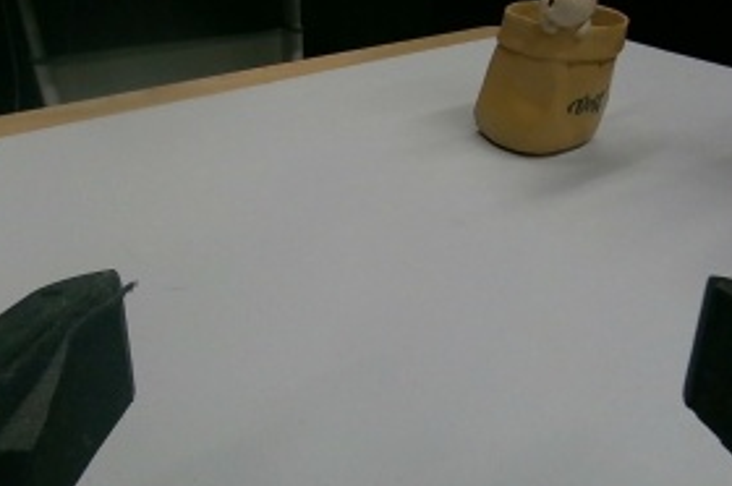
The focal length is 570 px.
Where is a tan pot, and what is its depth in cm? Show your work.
Pixel: (547, 74)
Edge pixels: (493, 58), (608, 94)
Size in pixels = √((608 - 493)² + (94 - 58)²) = 121 px
True size ≈ 7.4 cm
Distance = focal length × true size / size in pixels = 570 × 7.4 / 121 = 34.9 cm
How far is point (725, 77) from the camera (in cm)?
51.0
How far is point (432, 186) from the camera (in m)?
0.322
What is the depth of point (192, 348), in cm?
21.1
